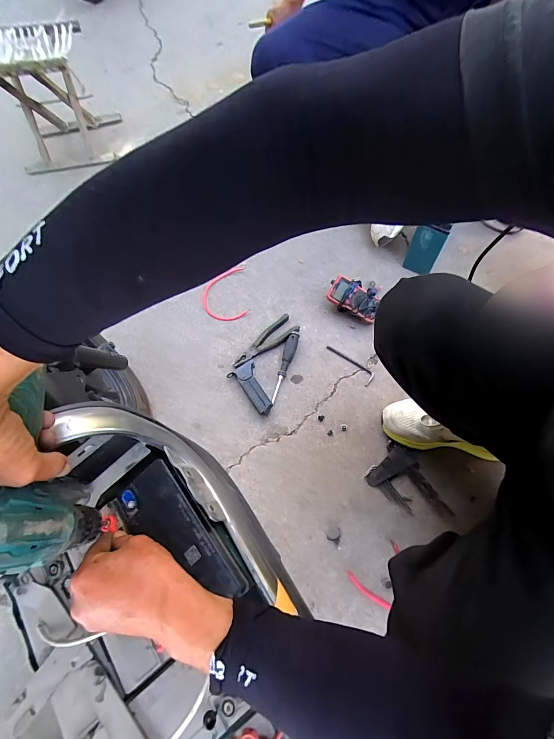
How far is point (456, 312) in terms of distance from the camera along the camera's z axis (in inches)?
14.05

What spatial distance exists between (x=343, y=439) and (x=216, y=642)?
1.707 feet

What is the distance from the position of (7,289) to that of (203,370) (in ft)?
2.199

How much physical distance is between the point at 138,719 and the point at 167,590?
171 millimetres

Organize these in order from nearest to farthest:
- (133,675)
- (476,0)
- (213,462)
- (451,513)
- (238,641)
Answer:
(238,641) → (133,675) → (213,462) → (451,513) → (476,0)

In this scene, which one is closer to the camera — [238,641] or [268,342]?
[238,641]

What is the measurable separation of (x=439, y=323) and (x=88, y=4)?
5.846ft

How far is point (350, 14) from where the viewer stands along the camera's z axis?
660 millimetres

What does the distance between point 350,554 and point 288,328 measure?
0.518 metres

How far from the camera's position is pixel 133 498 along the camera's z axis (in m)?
0.397

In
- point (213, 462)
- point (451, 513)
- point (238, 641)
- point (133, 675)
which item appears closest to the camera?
point (238, 641)

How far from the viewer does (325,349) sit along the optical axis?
82.9 cm

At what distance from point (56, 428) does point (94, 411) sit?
0.038 metres

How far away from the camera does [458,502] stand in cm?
65.3

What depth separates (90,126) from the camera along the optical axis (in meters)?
1.076

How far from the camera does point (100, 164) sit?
3.432 feet

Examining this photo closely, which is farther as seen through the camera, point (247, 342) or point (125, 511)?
point (247, 342)

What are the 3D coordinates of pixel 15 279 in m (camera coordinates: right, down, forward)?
(-0.129, -0.045, 0.163)

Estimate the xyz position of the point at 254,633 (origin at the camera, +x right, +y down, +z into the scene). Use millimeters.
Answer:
(-18, 206, 258)

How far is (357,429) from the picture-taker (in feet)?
2.425

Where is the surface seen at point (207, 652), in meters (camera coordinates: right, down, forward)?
(-0.053, 0.216, 0.252)

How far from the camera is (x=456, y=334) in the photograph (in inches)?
14.15

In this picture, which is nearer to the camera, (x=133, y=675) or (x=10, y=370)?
(x=10, y=370)
